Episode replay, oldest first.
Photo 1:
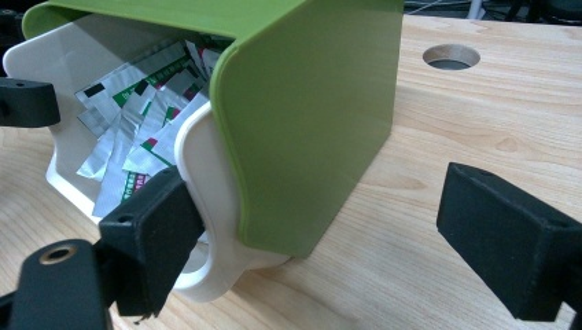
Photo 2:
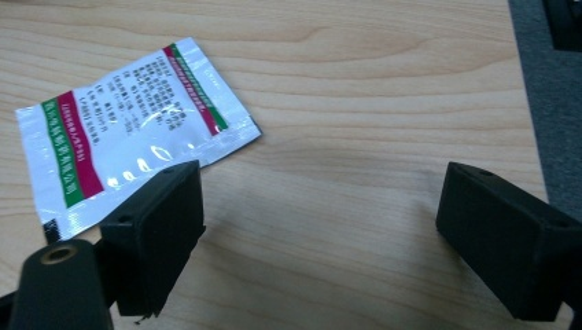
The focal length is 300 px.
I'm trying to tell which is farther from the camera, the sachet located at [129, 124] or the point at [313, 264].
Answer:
sachet located at [129, 124]
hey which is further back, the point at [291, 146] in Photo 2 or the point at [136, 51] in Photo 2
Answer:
point at [136, 51] in Photo 2
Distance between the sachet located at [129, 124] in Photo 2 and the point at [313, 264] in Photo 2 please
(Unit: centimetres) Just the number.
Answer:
9.0
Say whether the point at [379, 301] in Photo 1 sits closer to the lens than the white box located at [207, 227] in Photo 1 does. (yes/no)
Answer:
no
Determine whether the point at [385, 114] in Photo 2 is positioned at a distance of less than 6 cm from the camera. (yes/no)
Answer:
no
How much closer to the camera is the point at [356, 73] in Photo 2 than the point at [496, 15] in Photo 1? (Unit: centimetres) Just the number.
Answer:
139.2
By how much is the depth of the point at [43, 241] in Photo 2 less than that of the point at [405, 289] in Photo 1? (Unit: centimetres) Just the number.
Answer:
4.4
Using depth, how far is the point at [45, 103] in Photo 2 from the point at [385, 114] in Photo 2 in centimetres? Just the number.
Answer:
14.7
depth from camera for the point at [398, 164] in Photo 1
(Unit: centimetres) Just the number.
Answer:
20.7
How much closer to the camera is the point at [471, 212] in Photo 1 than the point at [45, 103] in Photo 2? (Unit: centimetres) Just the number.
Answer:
4.8
